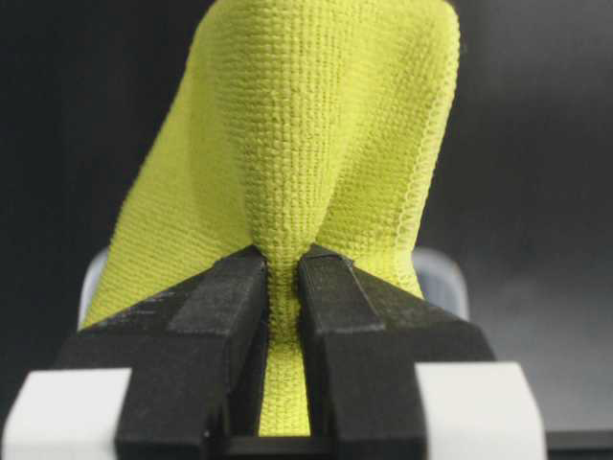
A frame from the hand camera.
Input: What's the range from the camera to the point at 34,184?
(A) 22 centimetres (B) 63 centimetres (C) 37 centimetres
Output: C
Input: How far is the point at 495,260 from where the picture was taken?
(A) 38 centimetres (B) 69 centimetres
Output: A
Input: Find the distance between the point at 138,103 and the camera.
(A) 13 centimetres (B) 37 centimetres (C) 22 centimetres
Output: B
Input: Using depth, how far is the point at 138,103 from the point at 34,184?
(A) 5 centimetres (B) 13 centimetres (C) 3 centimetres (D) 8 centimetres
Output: D
